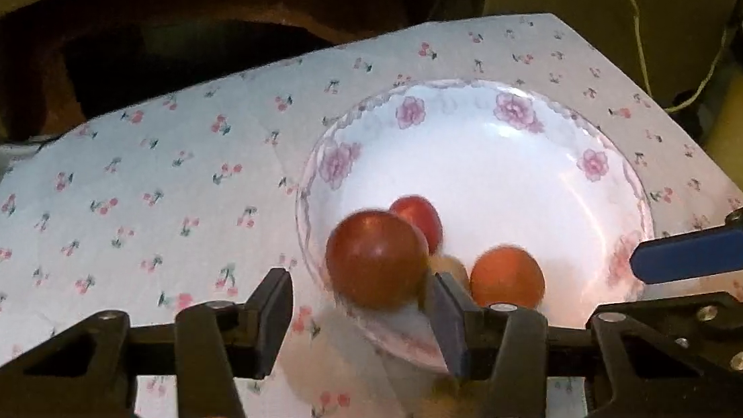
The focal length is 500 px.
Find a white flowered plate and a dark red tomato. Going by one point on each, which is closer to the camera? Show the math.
White flowered plate: at (510, 167), depth ≈ 28.8 cm
Dark red tomato: at (376, 255), depth ≈ 19.7 cm
Comparison: 19.7 < 28.8
Closer to the camera: dark red tomato
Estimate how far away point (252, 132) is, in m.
0.321
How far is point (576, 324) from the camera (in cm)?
21.2
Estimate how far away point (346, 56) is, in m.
0.368
